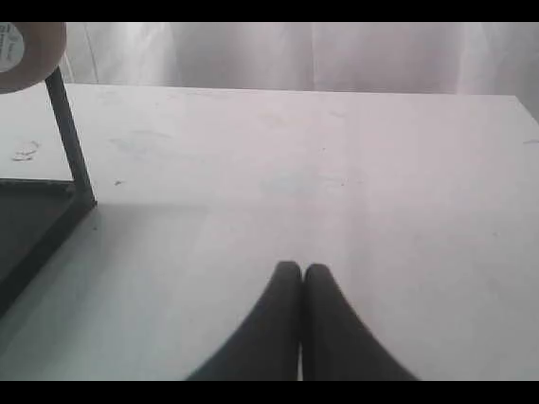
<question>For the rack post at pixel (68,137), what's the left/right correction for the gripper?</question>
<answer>20.4cm left</answer>
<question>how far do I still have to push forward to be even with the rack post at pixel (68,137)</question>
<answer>30.5cm</answer>
